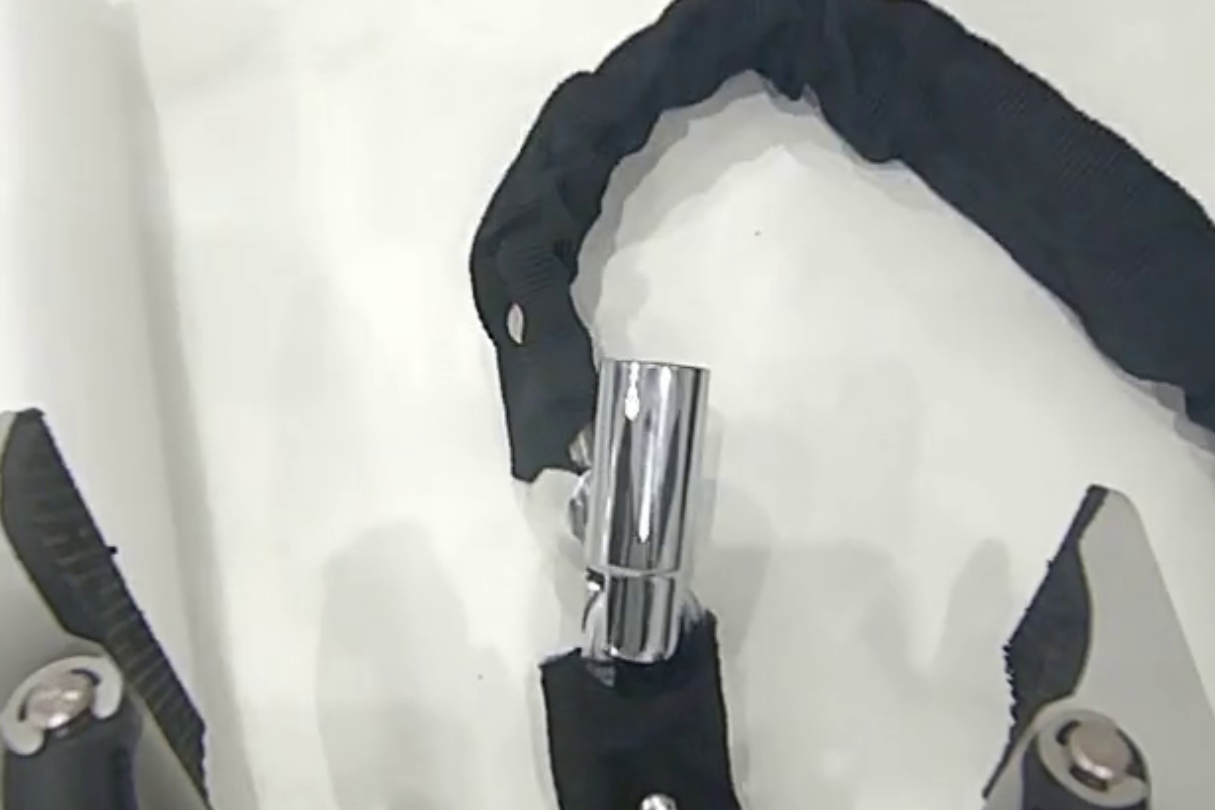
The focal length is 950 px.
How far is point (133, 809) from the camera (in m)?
0.079
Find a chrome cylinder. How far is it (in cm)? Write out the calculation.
Pixel: (652, 408)
Opposite edges: (631, 662), (649, 363)
Apparent size = √((649 - 631)² + (662 - 363)²) = 300 px
Actual size ≈ 4.7 cm
Distance from the camera = focal length · actual size / apparent size = 950 · 4.7 / 300 = 14.9 cm
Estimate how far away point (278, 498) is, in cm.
19.6
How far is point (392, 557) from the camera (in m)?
0.188
